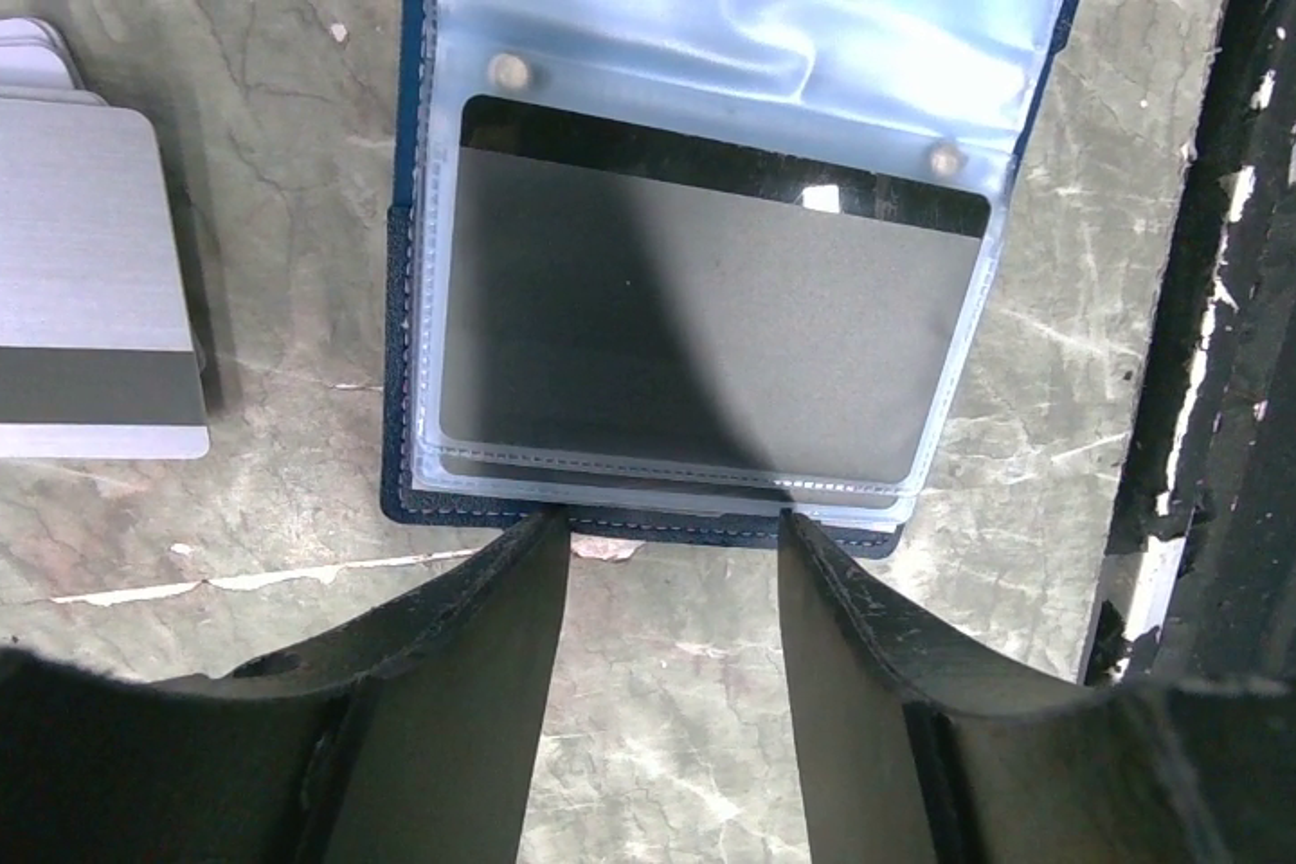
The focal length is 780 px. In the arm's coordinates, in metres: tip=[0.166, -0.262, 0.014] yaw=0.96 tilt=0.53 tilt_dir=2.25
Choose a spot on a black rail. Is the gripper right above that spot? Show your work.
Black rail: at (1273, 360)
Where the gripper would land: (670, 527)
Gap right in the image ≈ 0.132 m
Gap up in the image ≈ 0.025 m
Image right, in the arm's axes = (cos(yaw), sin(yaw)) = (cos(0.96), sin(0.96)) = (0.574, 0.819)
Image up, in the arm's axes = (-sin(yaw), cos(yaw)) = (-0.819, 0.574)
Move = gap right * image right + gap up * image up = 0.132 * (0.574, 0.819) + 0.025 * (-0.819, 0.574) = (0.055, 0.122) m
New position = tip + move = (0.166, -0.262) + (0.055, 0.122) = (0.221, -0.140) m
Distance to move = sqrt(0.055^2 + 0.122^2) = 0.134 m
Lined up (within 0.02 m)? 0.134 >= 0.02, so no
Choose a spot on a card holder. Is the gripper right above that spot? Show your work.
Card holder: at (731, 63)
Where the gripper would land: (670, 527)
Gap right in the image ≈ 0.011 m
Gap up in the image ≈ 0.081 m
Image right, in the arm's axes = (cos(yaw), sin(yaw)) = (cos(0.96), sin(0.96)) = (0.574, 0.819)
Image up, in the arm's axes = (-sin(yaw), cos(yaw)) = (-0.819, 0.574)
Move = gap right * image right + gap up * image up = 0.011 * (0.574, 0.819) + 0.081 * (-0.819, 0.574) = (-0.060, 0.056) m
New position = tip + move = (0.166, -0.262) + (-0.060, 0.056) = (0.106, -0.206) m
Distance to move = sqrt((-0.060)^2 + 0.056^2) = 0.082 m
Lined up (within 0.02 m)? 0.082 >= 0.02, so no
